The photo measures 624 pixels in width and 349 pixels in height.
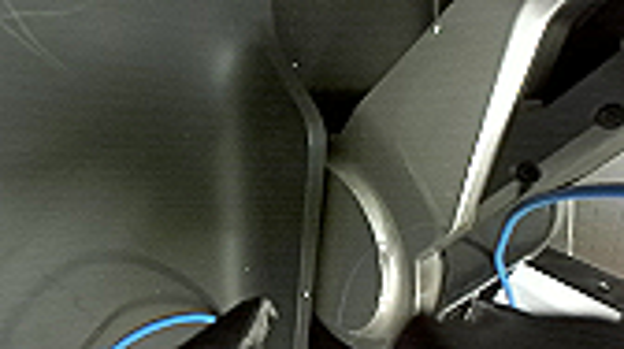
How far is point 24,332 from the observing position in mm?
147

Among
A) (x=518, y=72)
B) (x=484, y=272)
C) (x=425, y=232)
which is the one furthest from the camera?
(x=484, y=272)

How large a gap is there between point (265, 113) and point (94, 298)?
0.123 m

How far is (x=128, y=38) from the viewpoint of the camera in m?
0.144

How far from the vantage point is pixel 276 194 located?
17.9cm

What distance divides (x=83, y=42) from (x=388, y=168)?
140mm

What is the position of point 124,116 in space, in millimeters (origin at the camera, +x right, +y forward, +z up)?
(-83, 150, 30)

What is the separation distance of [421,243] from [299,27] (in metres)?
0.161

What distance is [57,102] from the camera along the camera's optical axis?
0.135 meters

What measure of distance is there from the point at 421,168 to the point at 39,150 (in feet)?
0.523

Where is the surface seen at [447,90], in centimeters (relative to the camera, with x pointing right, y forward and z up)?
(5.6, 13.4, 3.7)

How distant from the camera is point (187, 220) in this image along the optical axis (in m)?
0.178

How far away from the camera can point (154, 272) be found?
17.5 centimetres

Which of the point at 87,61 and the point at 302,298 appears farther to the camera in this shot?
the point at 302,298

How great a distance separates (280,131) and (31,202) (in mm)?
111

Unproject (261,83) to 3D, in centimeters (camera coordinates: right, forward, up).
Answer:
(-2.3, 16.8, 5.0)

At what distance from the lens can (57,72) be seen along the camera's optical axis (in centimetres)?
13.3

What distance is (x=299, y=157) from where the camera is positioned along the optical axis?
0.165 meters

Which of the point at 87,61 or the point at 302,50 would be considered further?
the point at 302,50

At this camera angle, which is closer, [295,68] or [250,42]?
[250,42]

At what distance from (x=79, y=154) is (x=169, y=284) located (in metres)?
0.080

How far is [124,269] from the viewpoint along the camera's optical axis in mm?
165

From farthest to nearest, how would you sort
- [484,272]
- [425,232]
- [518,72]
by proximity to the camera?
[484,272] → [425,232] → [518,72]
